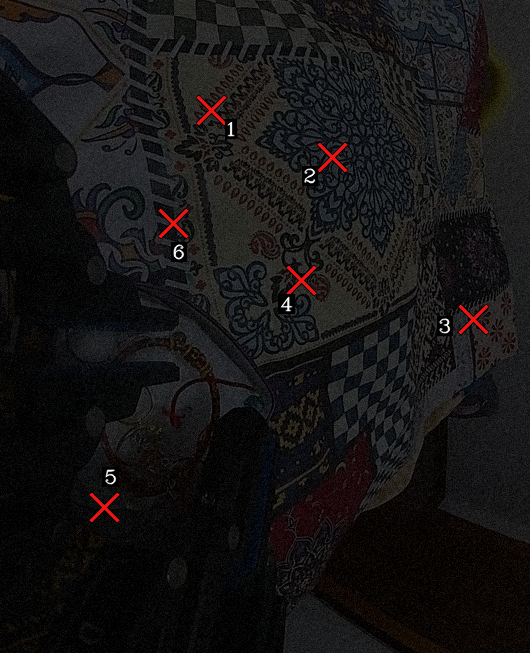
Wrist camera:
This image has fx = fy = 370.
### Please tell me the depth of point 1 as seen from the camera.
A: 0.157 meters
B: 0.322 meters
A

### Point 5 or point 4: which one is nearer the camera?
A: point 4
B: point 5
B

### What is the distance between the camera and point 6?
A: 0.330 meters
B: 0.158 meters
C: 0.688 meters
B

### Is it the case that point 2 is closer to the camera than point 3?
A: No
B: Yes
B

